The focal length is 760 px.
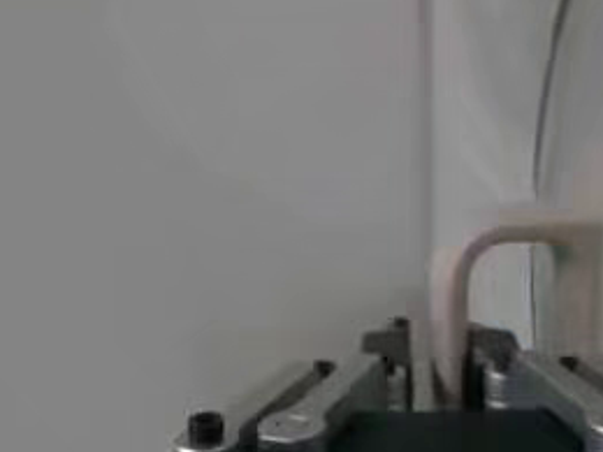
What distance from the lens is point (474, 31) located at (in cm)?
42.5

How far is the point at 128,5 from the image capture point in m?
0.539

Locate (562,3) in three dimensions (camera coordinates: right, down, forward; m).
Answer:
(0.101, -0.086, 0.279)

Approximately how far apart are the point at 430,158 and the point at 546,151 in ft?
0.898

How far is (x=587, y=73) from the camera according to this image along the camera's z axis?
0.266 meters

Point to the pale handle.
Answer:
[532, 286]

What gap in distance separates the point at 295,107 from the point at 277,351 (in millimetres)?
208

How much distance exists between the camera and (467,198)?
0.485 metres

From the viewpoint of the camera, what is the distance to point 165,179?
23.22 inches

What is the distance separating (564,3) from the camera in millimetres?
276

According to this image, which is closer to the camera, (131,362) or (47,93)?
(47,93)

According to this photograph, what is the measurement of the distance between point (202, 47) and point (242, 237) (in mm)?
151

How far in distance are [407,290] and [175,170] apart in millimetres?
212

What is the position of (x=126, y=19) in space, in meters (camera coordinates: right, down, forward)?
(-0.122, -0.145, 0.542)

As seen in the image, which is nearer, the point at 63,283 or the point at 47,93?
the point at 47,93

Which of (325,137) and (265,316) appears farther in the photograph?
(265,316)

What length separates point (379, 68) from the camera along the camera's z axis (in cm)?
56.5

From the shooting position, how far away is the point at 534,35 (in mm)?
326
